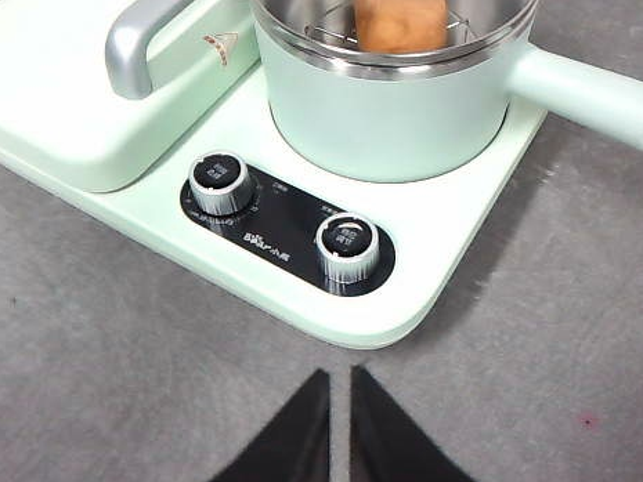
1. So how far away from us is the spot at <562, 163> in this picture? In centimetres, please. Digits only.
44.0
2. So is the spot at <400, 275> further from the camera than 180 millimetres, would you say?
Yes.
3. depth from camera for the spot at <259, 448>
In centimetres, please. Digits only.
8.9
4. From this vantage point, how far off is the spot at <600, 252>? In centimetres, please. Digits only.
39.8
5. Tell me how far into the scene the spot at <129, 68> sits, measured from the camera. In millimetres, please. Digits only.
353
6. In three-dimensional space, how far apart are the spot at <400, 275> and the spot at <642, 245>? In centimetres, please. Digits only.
17.8
